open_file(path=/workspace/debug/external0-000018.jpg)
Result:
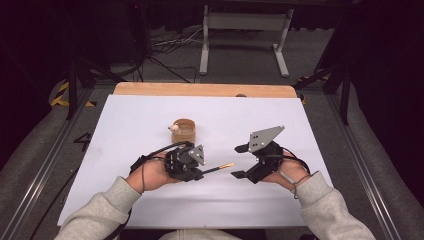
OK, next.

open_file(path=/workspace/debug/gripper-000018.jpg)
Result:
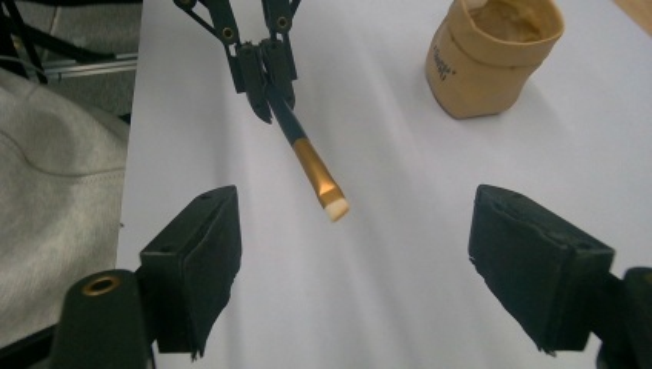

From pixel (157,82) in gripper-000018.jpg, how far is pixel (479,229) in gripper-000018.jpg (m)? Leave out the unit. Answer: 0.291
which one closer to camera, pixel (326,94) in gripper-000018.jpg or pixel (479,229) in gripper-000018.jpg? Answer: pixel (479,229) in gripper-000018.jpg
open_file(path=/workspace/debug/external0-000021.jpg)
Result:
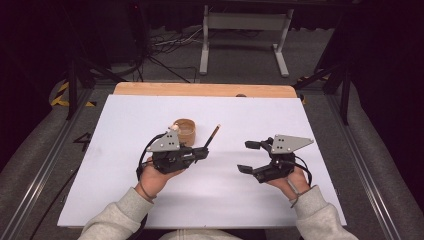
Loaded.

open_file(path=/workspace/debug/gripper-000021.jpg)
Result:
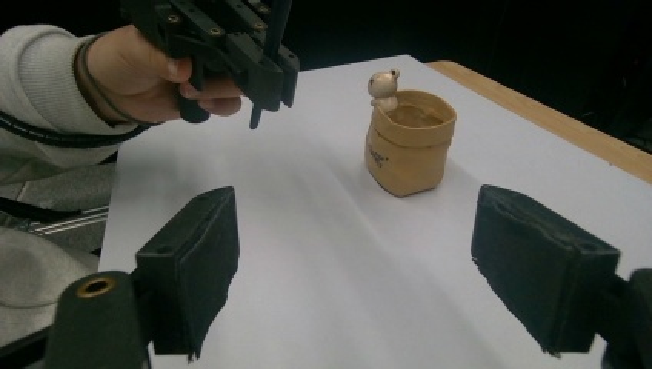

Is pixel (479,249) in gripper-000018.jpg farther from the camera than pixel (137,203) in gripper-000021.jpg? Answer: Nope
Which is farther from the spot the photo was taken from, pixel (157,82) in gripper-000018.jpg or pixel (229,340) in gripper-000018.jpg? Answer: pixel (157,82) in gripper-000018.jpg
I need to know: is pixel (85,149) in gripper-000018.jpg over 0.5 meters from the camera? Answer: Nope
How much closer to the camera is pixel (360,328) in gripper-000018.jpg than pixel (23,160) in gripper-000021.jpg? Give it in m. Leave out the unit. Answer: 0.116
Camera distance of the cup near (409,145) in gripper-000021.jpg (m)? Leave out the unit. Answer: 0.284
